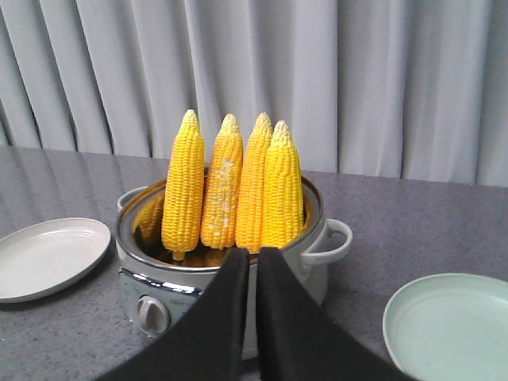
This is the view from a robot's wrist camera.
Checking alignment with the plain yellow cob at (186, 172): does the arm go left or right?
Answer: Left
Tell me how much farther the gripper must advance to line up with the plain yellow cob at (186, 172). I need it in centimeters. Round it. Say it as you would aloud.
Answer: Thirty-six centimetres
